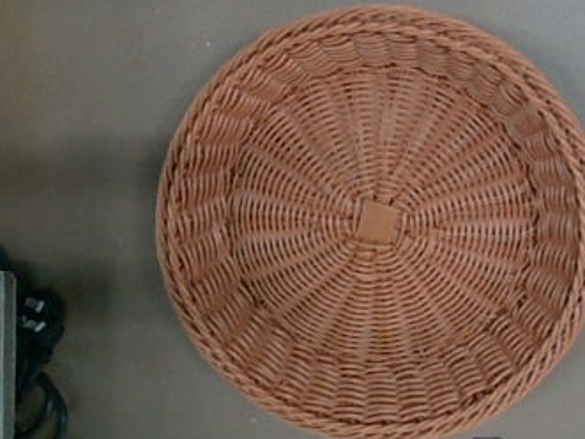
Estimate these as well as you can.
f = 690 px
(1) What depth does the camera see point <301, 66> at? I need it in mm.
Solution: Roughly 446 mm.
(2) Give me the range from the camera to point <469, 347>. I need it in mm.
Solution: It's 486 mm away.
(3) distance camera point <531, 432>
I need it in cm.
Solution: 51.4 cm, roughly.
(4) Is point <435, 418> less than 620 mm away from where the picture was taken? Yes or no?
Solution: Yes.
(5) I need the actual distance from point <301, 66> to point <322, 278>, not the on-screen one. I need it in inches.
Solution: I'd say 6.0 in.
